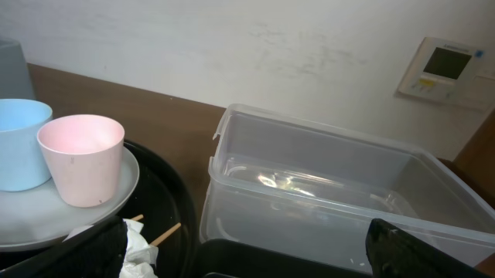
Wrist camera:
Sanity check: how long is the pink cup really? Report lengths in cm. Answer: 10.4cm.
From the camera's point of view, is the wall panel or the tissue farther away? Answer: The wall panel.
